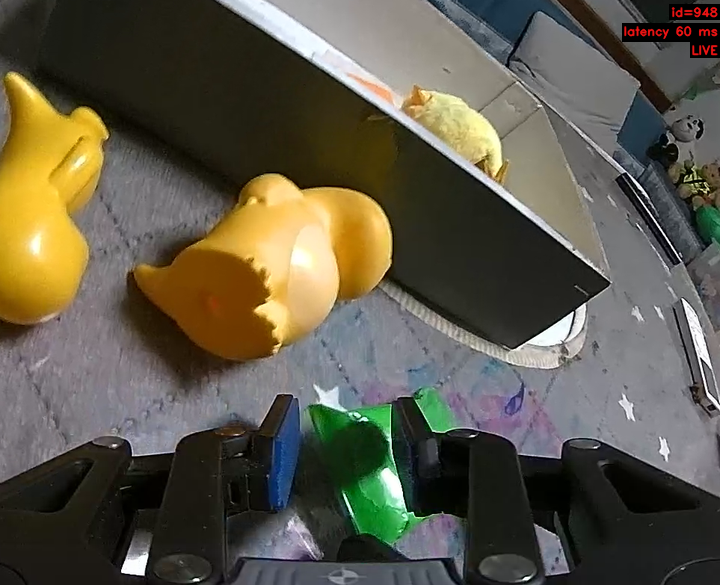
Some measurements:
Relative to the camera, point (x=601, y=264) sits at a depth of 10.5 in.
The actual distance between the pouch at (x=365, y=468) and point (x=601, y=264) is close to 7.0 in.
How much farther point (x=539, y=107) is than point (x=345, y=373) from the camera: 6.6 in.
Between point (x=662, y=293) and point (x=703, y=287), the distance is 63.0 in.
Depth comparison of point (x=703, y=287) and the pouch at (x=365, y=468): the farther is point (x=703, y=287).
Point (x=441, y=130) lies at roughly 11.1 in from the camera.
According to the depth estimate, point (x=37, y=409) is 5.2 in from the camera.
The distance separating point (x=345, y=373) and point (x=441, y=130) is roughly 5.7 in.
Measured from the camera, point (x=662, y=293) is 23.8 in away.
